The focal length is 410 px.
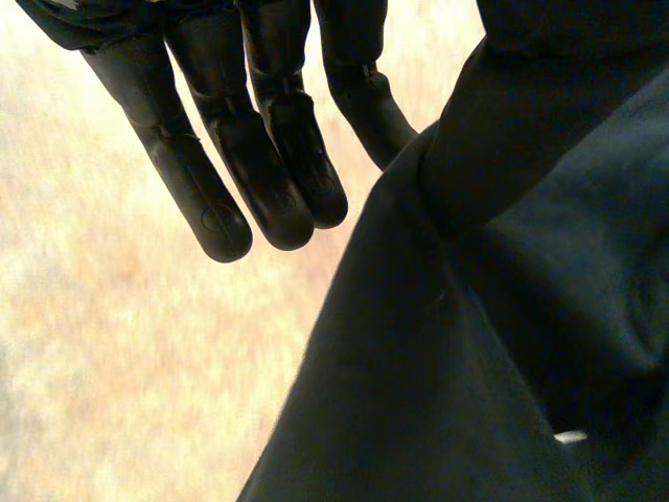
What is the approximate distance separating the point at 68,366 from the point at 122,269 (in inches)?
5.90

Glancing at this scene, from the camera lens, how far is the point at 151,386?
0.592 meters

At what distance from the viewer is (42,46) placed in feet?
1.963

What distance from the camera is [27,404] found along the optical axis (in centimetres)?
54.4

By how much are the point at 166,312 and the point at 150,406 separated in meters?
0.136

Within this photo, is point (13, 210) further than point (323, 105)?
No

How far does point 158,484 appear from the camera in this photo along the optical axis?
1.906 ft

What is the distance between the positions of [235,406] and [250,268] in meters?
0.213

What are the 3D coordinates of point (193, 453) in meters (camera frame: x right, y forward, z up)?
(-0.208, 0.600, -0.293)

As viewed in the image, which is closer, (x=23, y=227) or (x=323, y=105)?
(x=23, y=227)

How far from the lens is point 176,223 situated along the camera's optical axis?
62.8 centimetres

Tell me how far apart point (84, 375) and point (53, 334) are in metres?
0.071

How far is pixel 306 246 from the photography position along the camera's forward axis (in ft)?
2.261

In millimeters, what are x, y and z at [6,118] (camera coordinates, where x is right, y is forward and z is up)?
(-464, 574, 192)

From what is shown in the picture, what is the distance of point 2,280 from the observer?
0.551 m

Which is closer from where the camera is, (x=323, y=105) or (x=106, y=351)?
(x=106, y=351)

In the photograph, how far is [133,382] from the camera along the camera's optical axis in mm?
586
